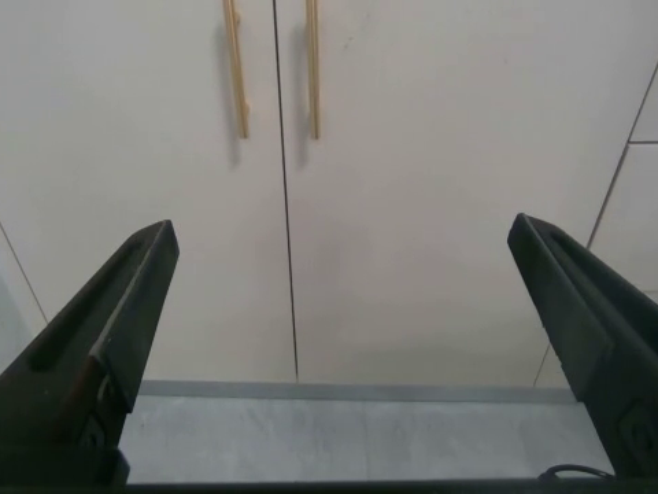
(1) At what distance from the camera does pixel 561,187 appear? Report lengths in cm. Roughly is fine. Reply in plain English.
Solution: Estimated at 53 centimeters.
(2) Which one is farther, camera-wise: the cabinet doors at 425,206 or pixel 466,379? Reply in plain English.
Solution: Pixel 466,379 is more distant.
(3) Which is farther away in this picture, pixel 56,281 or pixel 10,139? Reply in plain English.
Solution: Pixel 56,281 is the more distant one.
(4) What's the depth of pixel 258,445 in this frame? Report lengths in cm. Roughly is fine. Reply in plain English.
Solution: Its depth is about 76 centimeters.
(5) Quick one: depth of pixel 373,139? Report lengths in cm. Roughly is fine. Reply in plain English.
Solution: 50 centimeters, roughly.
